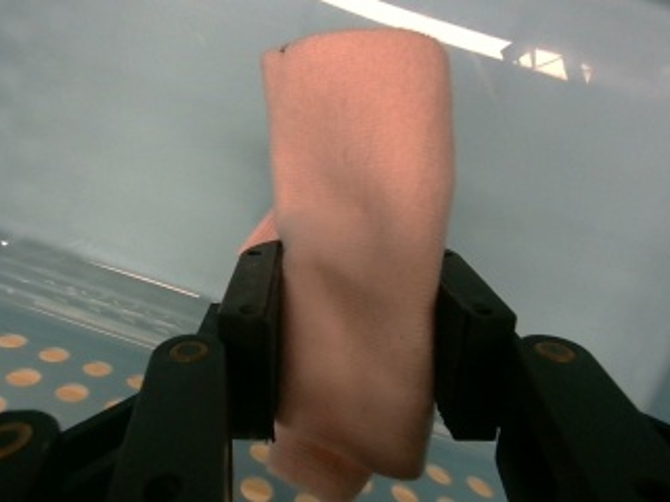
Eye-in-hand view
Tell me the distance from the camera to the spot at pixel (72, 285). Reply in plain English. Relative to the camera, the spot at pixel (72, 285) sits at a depth of 16.3cm.
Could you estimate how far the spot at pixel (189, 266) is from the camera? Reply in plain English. The z-distance from the camera to the spot at pixel (189, 266) is 16.3cm.
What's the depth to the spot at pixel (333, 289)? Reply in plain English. The spot at pixel (333, 289) lies at roughly 8.7cm from the camera.
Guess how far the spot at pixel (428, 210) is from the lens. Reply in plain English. The camera's distance to the spot at pixel (428, 210) comes out to 7.9cm.
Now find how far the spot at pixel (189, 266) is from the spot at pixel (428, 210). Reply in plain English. The real-world distance between the spot at pixel (428, 210) and the spot at pixel (189, 266) is approximately 10.9cm.
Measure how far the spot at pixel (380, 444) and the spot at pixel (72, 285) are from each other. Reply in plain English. The real-world distance between the spot at pixel (380, 444) and the spot at pixel (72, 285) is approximately 13.3cm.
